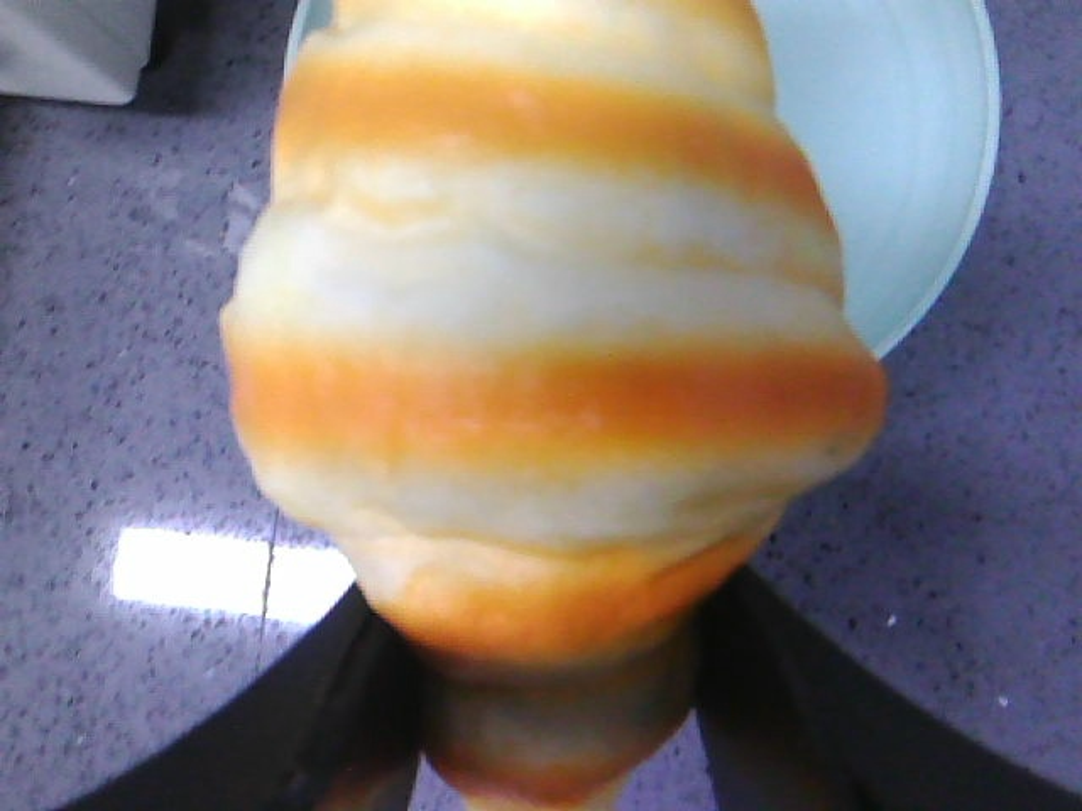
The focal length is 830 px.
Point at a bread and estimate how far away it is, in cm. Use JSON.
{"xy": [546, 355], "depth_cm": 7.7}
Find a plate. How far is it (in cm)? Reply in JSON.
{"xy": [888, 83], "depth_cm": 25.0}
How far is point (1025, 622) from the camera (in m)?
0.245
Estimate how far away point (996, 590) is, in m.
0.246
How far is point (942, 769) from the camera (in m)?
0.066
